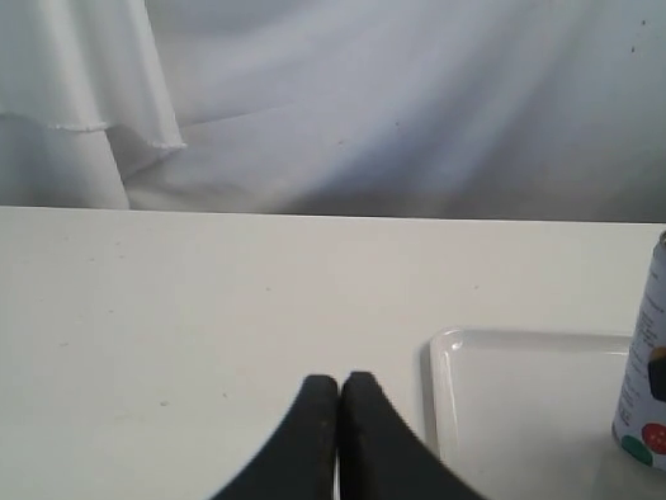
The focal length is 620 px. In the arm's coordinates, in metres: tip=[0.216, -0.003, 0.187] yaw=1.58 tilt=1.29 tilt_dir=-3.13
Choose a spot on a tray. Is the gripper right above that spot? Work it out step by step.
Tray: at (524, 400)
Where the gripper would land: below the image
Offset right in the image ≈ 0.133 m
Offset up in the image ≈ 0.225 m
Image right, in the arm's axes = (cos(yaw), sin(yaw)) = (cos(1.58), sin(1.58)) = (-0.009, 1.000)
Image up, in the arm's axes = (-sin(yaw), cos(yaw)) = (-1.000, -0.009)
Move = offset right · image right + offset up · image up = 0.133 · (-0.009, 1.000) + 0.225 · (-1.000, -0.009) = (-0.226, 0.131) m
New position = tip + move = (0.216, -0.003) + (-0.226, 0.131) = (-0.010, 0.128) m
Length of the move = √((-0.226)² + 0.131²) = 0.261 m
Lined up (within 0.02 m)? 0.261 ≥ 0.02, so no
